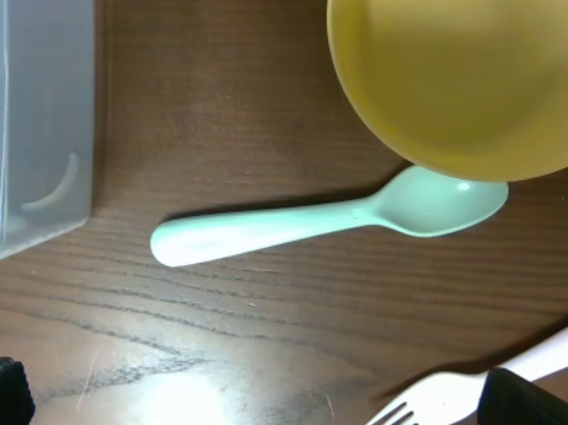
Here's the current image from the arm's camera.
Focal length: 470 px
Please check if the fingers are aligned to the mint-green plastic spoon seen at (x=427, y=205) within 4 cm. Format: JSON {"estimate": false}
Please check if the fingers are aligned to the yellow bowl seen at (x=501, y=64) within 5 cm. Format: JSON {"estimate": false}
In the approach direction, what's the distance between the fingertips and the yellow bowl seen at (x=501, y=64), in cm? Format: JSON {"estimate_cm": 14.5}
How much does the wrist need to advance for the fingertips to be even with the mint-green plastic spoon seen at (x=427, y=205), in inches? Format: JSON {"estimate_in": 4.8}
